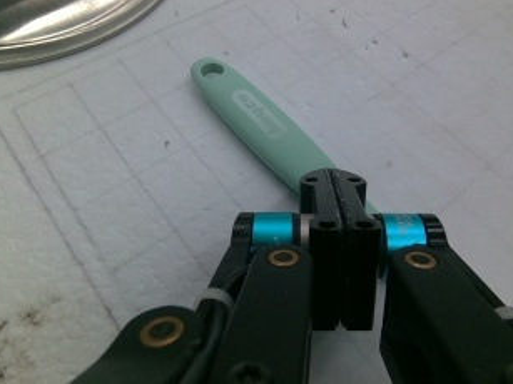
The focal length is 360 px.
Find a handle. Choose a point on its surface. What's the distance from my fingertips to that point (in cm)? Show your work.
Where the fingertips would meet: pixel (327, 204), depth ≈ 11.2 cm
Handle: pixel (259, 116), depth ≈ 12.3 cm
Forward = object depth − fingertip depth = 12.3 − 11.2 = 1.1 cm
Right of the fingertips ≈ -2.2 cm
Down from the fingertips ≈ -2.9 cm
Total distance = √(forward² + right² + down²) = √(1.1² + (-2.2)² + (-2.9)²) = 3.8 cm
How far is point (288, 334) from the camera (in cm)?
5.1
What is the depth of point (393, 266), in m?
0.068
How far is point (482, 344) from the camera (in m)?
0.050
